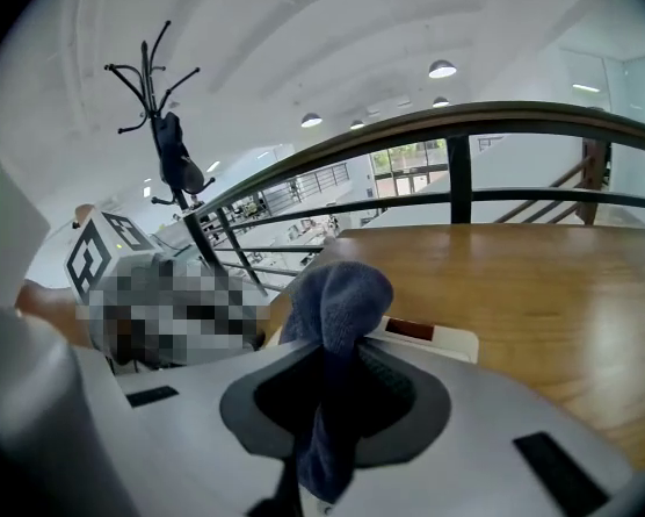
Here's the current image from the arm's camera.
I need to know which of the dark metal railing at (462, 126) and the telephone at (437, 340) is farther from the camera.
The dark metal railing
Camera-to-point (327, 91) range? Roughly is fine.
152 inches
Which is further off, point (396, 98) or point (363, 258)?
Point (396, 98)
Work out how far point (457, 218) is from the camera's viewpoint. Roughly is fine.
16 inches
